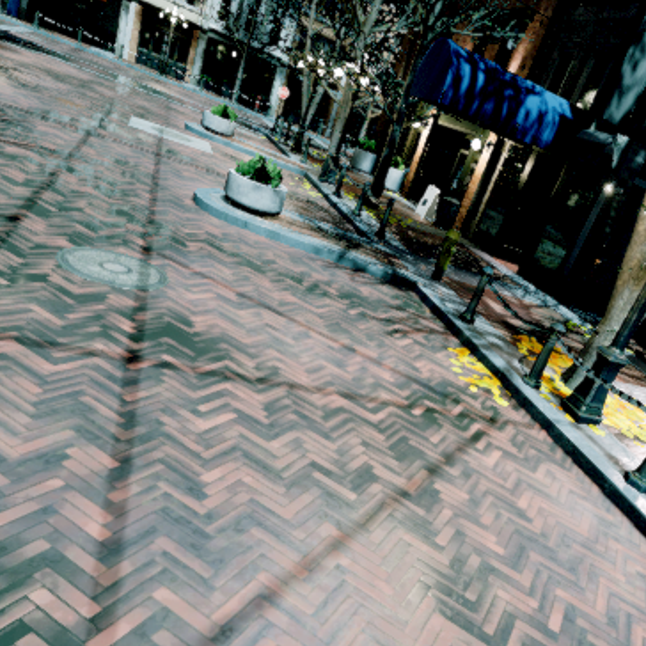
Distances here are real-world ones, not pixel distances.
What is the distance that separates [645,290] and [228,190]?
23.2 feet

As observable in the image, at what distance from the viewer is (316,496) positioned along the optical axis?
371 cm

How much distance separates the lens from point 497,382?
6.87 m

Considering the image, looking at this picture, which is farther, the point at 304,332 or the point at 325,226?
the point at 325,226

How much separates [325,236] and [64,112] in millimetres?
7220

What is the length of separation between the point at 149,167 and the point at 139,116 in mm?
7184

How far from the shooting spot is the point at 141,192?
979 centimetres

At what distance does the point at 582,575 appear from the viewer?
12.1 ft

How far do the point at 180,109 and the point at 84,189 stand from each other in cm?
1679

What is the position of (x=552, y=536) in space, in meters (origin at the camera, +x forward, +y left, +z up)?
(4.03, -1.78, -1.66)

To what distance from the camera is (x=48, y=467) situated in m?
3.31

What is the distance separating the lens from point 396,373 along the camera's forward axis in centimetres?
613

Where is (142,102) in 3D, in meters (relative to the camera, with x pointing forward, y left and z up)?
(21.86, 6.00, 7.46)

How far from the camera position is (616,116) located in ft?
38.9

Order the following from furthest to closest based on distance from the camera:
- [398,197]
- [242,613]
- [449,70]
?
[398,197] > [449,70] > [242,613]

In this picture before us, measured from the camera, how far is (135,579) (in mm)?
2732

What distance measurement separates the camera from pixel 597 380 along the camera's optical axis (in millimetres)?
5763

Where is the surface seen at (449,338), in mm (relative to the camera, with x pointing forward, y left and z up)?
(7981, -1843, -238)

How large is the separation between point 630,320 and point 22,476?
564 cm

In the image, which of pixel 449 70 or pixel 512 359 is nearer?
pixel 512 359

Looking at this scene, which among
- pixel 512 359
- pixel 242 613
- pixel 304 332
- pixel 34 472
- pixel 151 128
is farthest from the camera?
pixel 151 128

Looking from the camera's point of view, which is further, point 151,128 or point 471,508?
point 151,128

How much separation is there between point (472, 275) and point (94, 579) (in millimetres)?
10799
